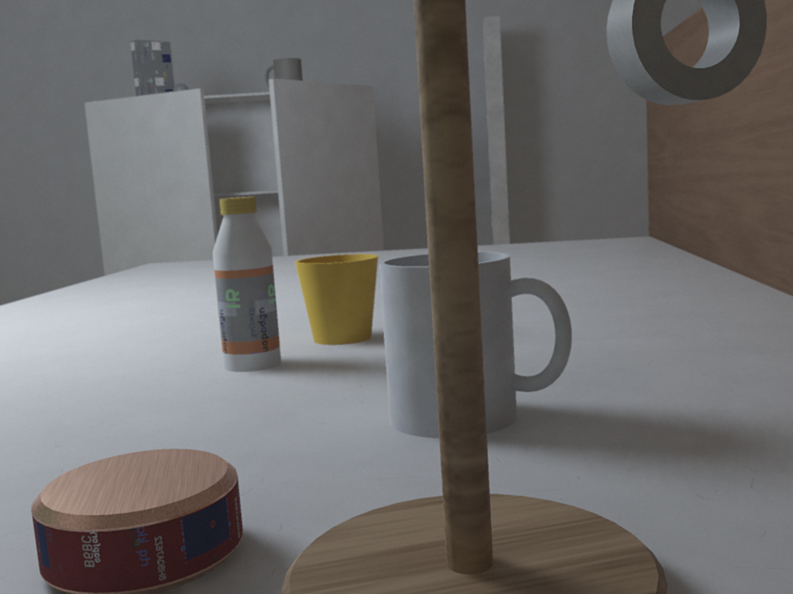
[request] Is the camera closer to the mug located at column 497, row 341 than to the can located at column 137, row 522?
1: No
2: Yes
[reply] 1: No
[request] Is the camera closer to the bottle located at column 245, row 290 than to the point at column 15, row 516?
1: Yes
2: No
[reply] 2: No
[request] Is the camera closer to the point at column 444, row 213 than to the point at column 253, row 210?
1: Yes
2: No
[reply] 1: Yes
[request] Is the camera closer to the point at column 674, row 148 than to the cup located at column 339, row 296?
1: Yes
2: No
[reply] 2: No
